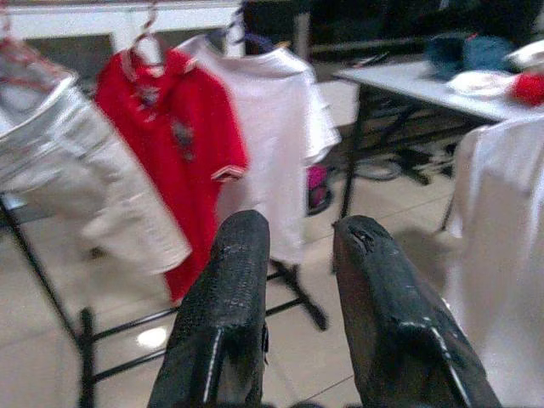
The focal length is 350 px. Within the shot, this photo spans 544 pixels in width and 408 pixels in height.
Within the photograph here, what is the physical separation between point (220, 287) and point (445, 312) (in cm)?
4.1

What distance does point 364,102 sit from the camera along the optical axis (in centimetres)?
87.6

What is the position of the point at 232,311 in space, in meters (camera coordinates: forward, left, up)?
(0.062, 0.008, -0.019)

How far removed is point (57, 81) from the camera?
1.888 ft

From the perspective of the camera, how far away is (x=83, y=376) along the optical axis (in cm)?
86.7

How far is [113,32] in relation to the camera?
1005 millimetres

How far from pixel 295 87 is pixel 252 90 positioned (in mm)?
95

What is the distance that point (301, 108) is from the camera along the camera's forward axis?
2.428 ft

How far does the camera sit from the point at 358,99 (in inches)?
34.93

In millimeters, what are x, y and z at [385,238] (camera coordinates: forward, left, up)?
(78, -25, -8)

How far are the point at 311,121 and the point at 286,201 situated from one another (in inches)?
8.16

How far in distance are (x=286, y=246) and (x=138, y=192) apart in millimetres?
417

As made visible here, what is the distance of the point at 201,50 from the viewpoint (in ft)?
2.411

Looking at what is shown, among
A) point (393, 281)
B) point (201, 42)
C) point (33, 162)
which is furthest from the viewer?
point (201, 42)

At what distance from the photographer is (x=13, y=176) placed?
54.7 centimetres

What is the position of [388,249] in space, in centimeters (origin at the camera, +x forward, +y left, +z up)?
(7.2, -2.4, -0.9)

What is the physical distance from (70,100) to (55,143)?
0.070 meters

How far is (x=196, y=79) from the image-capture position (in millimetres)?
645

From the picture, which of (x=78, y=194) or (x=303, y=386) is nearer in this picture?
(x=78, y=194)

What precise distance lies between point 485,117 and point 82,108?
0.676 metres

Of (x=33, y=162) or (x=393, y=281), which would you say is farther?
(x=33, y=162)

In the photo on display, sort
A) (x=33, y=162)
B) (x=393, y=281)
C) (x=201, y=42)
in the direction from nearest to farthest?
(x=393, y=281) → (x=33, y=162) → (x=201, y=42)
